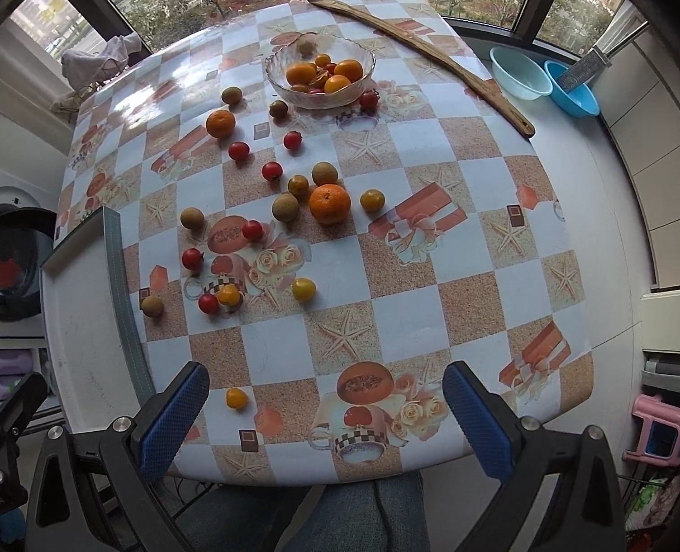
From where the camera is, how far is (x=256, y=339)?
0.851ft

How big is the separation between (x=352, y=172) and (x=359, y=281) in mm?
115

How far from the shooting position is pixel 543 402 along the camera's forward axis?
22.3cm

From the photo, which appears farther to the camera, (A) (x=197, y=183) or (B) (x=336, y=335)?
(A) (x=197, y=183)

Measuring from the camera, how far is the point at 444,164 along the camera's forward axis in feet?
0.900

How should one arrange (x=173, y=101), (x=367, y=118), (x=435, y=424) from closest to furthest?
1. (x=435, y=424)
2. (x=367, y=118)
3. (x=173, y=101)

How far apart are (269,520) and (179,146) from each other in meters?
0.556

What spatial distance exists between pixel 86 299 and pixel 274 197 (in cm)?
31.3

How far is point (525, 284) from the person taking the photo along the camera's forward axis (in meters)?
0.249

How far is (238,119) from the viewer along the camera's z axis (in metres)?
0.299

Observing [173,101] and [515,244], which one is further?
[173,101]

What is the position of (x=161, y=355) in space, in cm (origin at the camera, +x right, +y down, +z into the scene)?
(-20.3, 9.0, 26.2)

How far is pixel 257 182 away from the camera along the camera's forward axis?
28.3 centimetres

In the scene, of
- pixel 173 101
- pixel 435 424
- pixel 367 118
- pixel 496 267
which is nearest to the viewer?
pixel 435 424

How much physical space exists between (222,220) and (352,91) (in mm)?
201

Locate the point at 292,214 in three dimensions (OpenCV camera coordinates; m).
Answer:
(-0.045, -0.059, 0.260)

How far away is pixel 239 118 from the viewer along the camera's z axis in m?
0.299

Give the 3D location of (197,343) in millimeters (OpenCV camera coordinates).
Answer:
(-152, 71, 262)

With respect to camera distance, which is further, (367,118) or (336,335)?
(367,118)

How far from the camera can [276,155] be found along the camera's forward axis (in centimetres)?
28.6

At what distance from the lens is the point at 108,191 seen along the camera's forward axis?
0.300 m

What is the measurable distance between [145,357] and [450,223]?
0.376m

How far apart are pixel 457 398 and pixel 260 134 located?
32.6cm
